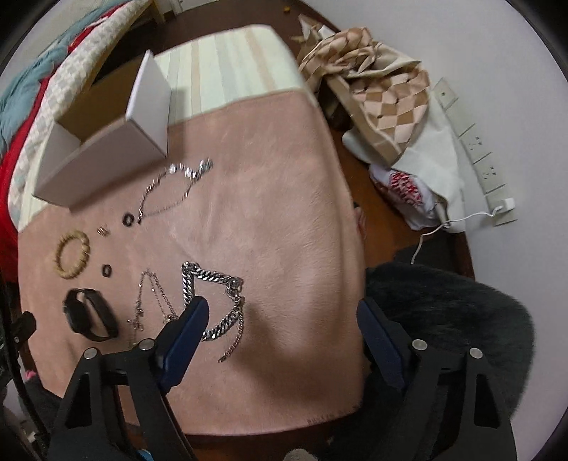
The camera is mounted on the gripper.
Need depth of the surface at <215, 396> from the camera.
Options: 15.1 cm | 23.1 cm
15.1 cm
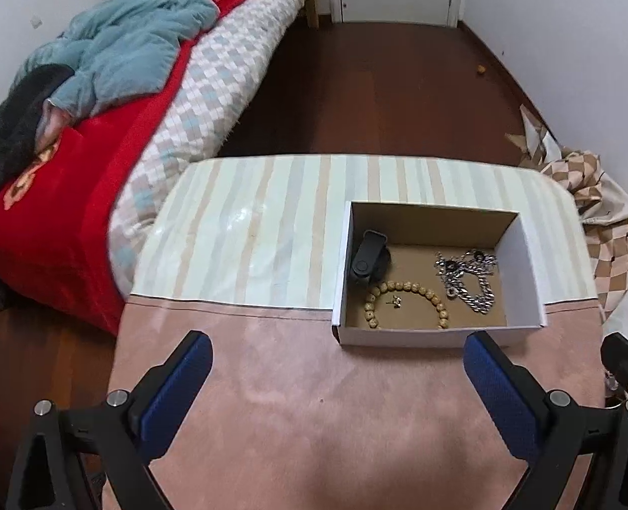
Need depth of the surface at <408, 158> from the camera.
Options: 18.6 cm | 8.7 cm | 4.1 cm | 39.5 cm
39.5 cm
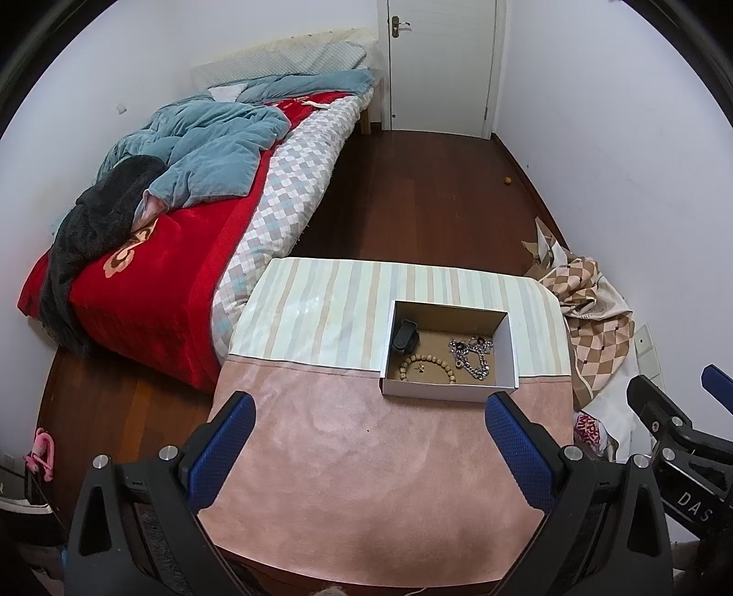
Need depth of the surface at <436, 178> from the camera.
Options: 316.5 cm | 152.6 cm
152.6 cm
